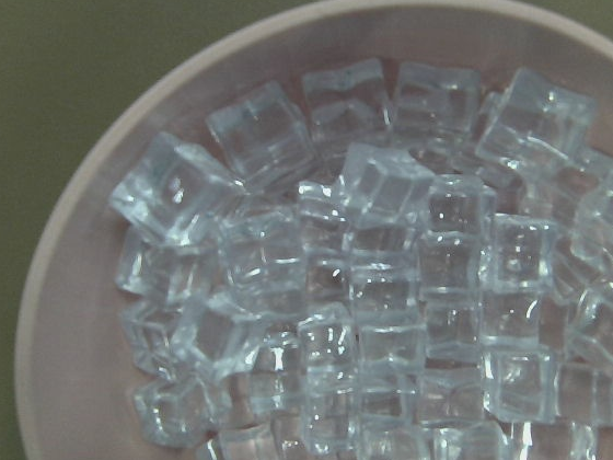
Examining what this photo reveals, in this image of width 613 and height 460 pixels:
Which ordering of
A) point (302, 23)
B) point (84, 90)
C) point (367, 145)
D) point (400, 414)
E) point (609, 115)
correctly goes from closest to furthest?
point (302, 23) → point (609, 115) → point (367, 145) → point (400, 414) → point (84, 90)

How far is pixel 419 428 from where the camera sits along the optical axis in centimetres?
18.4

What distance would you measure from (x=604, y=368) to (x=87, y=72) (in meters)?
0.222

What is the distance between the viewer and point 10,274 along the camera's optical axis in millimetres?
220

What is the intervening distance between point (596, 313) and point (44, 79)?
223 millimetres

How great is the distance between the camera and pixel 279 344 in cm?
17.9

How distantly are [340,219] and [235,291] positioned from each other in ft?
0.139

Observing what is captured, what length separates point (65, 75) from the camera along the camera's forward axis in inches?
8.04

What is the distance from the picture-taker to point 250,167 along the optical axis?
156 millimetres

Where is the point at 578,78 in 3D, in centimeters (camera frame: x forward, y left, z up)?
(13.0, -7.1, 4.0)

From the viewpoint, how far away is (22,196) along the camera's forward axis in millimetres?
213

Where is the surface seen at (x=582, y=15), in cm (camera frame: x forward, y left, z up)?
(21.0, -11.6, 9.0)

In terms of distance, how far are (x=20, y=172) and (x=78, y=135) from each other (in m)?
0.029

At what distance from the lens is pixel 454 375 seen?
18.5 centimetres

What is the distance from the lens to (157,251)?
152 millimetres

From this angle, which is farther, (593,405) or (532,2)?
(532,2)

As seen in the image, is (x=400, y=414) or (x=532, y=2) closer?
(x=400, y=414)

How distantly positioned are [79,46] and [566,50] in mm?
175

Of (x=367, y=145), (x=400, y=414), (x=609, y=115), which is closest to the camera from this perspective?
(x=609, y=115)

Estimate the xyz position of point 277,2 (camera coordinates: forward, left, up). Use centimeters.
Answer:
(20.3, 1.1, 9.0)

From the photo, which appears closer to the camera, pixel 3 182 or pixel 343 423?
pixel 343 423

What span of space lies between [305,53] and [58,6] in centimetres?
12.3

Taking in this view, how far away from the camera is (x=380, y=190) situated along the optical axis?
0.546 feet
